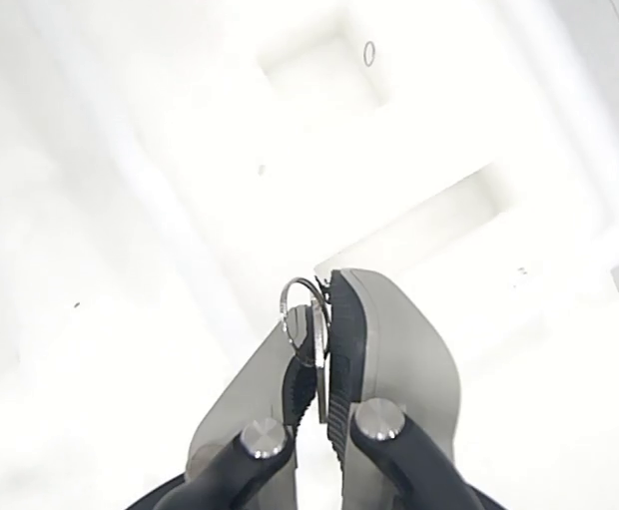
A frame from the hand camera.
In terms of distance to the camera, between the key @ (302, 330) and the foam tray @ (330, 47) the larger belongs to the foam tray.
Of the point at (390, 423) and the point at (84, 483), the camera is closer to the point at (390, 423).
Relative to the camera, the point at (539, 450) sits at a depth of 23.8 cm.
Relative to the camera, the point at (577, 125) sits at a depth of 21.8 cm.
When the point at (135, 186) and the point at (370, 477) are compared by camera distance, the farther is the point at (135, 186).
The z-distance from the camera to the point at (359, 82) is 22.2 cm.
